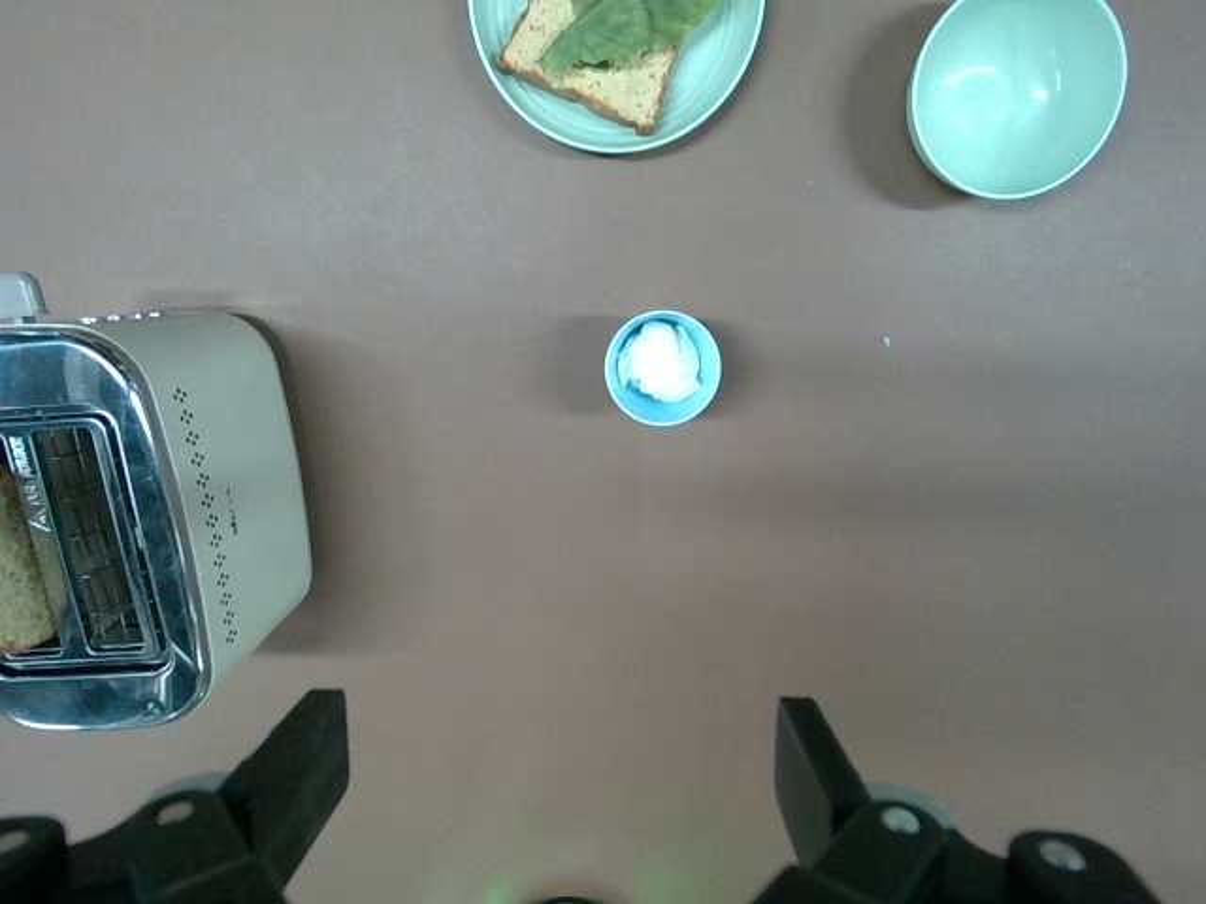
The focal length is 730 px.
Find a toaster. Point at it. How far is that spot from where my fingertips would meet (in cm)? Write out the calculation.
Where the fingertips would meet: pixel (563, 736), depth ≈ 16.4 cm
Toaster: pixel (147, 456), depth ≈ 41.1 cm
Ahead = object depth - fingertip depth = 41.1 - 16.4 = 24.7 cm
Right of the fingertips ≈ -25.1 cm
Down from the fingertips ≈ -6.4 cm
Distance = √(ahead² + right² + down²) = √(24.7² + (-25.1)² + (-6.4)²) = 35.8 cm
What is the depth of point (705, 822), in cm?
67.2
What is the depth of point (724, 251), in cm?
54.9
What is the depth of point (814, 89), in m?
0.52
